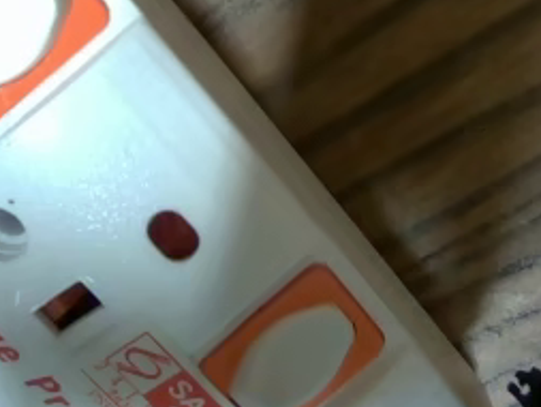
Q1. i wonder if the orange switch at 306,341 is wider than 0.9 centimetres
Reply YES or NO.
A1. YES.

